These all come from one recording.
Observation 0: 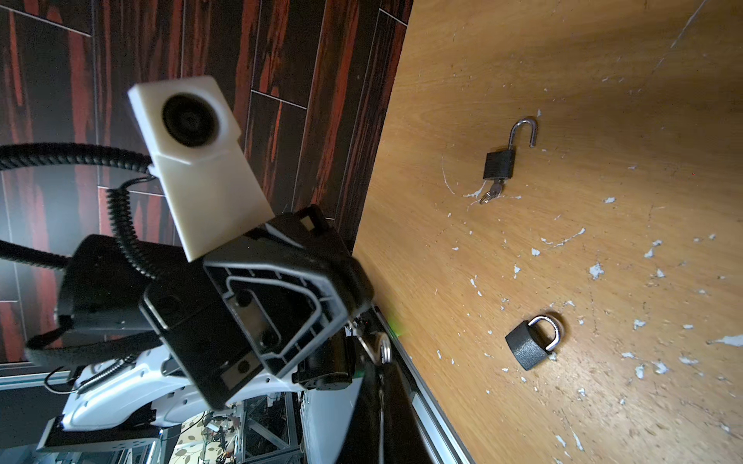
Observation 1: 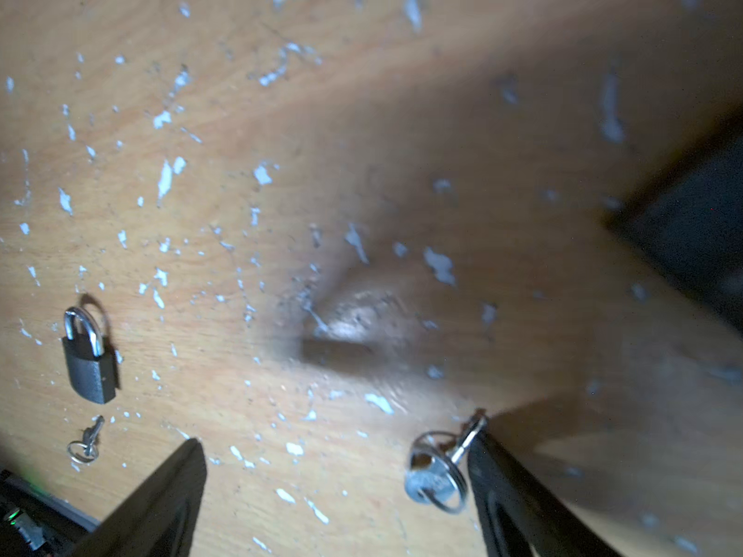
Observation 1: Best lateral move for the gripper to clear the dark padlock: right.
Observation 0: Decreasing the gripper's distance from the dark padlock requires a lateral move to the right.
